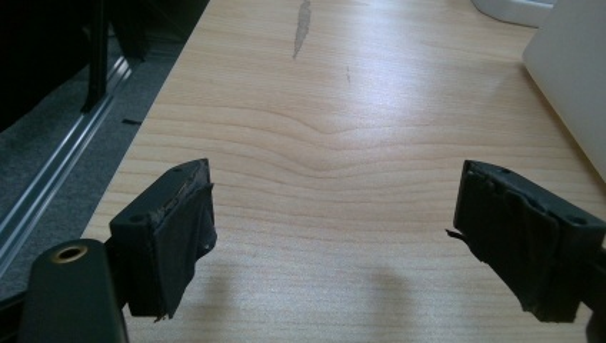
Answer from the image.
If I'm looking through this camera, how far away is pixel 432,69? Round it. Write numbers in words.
nine inches
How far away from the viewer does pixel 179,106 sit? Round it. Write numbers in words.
seven inches
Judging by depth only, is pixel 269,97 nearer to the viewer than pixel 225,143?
nope
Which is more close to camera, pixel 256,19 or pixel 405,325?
pixel 405,325
